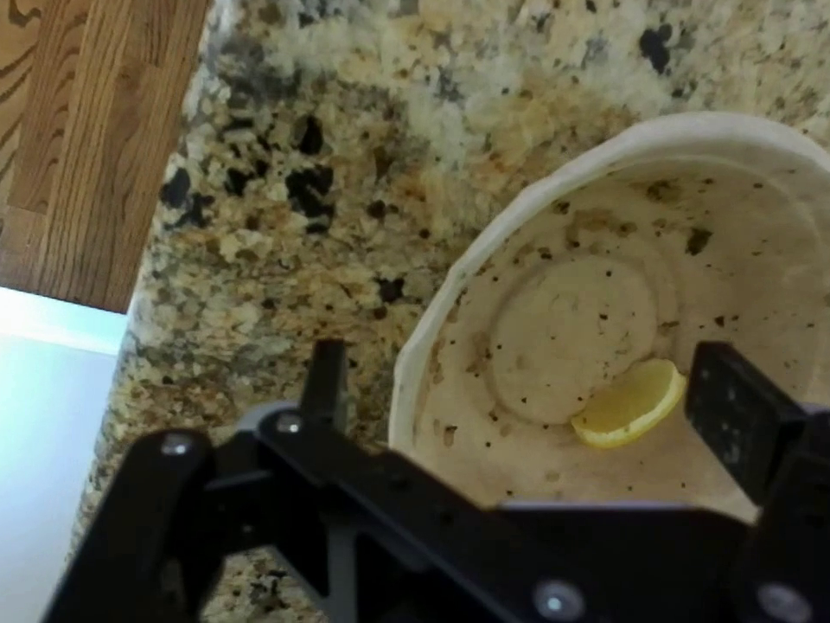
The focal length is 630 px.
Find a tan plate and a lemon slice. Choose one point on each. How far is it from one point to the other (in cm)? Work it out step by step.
Tan plate: pixel (688, 239), depth ~ 27.1 cm
Lemon slice: pixel (627, 407), depth ~ 28.7 cm
Offset in the image plane ~ 7.7 cm
Depth offset = 28.7 - 27.1 = 1.6 cm
Distance = sqrt(offset in the image plane**2 + depth offset**2) = sqrt(7.7**2 + 1.6**2) = 7.9 cm
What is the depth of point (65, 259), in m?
1.17
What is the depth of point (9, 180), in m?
1.11
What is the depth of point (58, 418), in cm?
97.3
